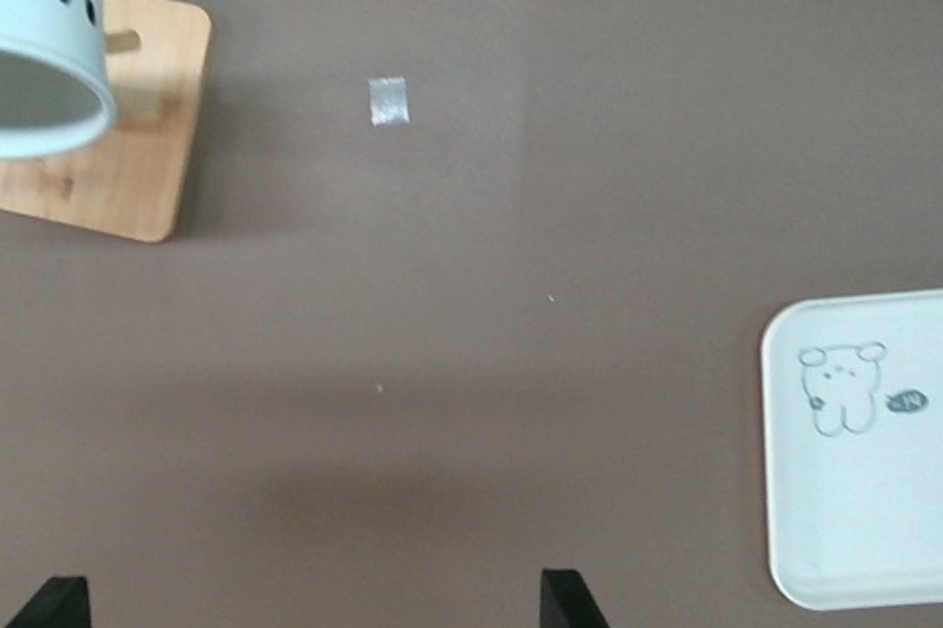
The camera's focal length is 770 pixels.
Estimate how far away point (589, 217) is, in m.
0.521
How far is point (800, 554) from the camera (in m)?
0.536
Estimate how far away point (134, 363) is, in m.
0.534
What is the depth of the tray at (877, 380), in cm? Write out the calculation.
True size ≈ 22.1 cm
Edge pixels: (875, 295), (886, 604)
Apparent size = √((886 - 875)² + (604 - 295)²) = 309 px
Distance = focal length · true size / apparent size = 770 · 22.1 / 309 = 55.1 cm
